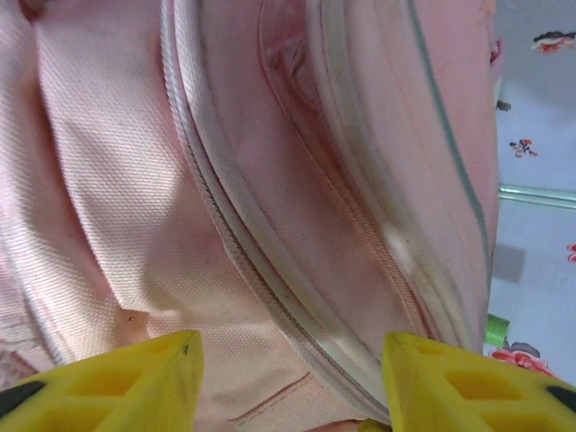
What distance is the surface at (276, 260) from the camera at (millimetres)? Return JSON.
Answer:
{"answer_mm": 94}
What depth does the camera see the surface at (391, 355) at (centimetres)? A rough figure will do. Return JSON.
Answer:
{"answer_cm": 9}
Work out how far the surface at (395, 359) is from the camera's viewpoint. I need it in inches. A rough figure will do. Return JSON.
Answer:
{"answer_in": 3}
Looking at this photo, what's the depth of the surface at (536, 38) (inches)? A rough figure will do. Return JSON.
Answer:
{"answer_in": 17}
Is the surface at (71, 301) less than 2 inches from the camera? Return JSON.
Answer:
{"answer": false}
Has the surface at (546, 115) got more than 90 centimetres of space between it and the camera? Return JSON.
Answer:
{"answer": false}
